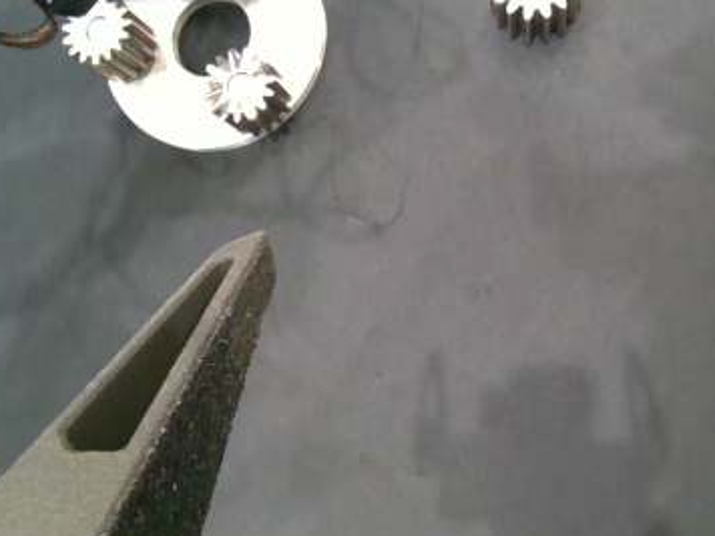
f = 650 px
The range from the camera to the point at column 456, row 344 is 14 in.
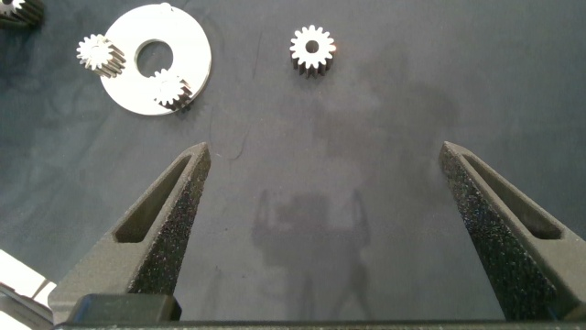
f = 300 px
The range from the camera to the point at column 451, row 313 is 13 in.
